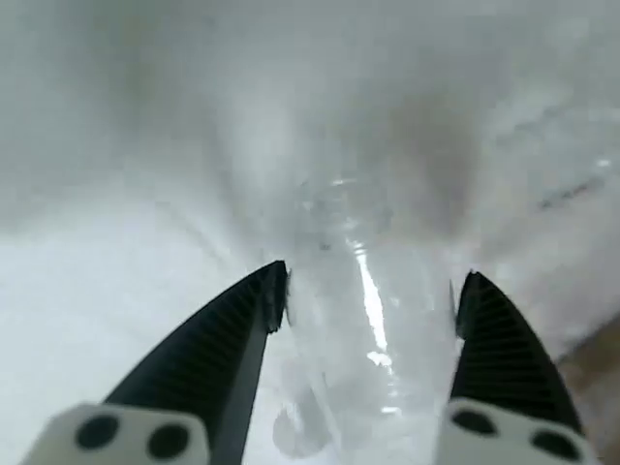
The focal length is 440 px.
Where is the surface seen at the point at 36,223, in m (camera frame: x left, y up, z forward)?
(0.084, 0.003, 0.131)

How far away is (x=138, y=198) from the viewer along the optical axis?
129mm

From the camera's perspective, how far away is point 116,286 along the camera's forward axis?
0.466ft

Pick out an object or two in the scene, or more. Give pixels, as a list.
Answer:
- clear bottle [360,325]

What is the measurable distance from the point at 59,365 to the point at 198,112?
105 millimetres

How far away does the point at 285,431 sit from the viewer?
200mm

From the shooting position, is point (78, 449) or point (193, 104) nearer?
point (78, 449)

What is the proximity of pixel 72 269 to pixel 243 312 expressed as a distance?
0.065 meters

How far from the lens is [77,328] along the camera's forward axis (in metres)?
0.148

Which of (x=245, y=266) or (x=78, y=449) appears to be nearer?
(x=78, y=449)

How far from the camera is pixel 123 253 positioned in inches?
5.39

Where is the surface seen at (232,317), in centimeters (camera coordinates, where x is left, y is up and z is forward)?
(2.2, -2.1, 11.1)

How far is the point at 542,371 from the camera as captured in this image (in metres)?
0.091

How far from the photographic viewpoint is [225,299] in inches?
4.58

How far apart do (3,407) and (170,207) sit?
111 mm

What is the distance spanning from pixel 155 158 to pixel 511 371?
105 millimetres

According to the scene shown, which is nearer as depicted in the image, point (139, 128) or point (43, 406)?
point (139, 128)

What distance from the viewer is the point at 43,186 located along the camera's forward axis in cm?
12.5
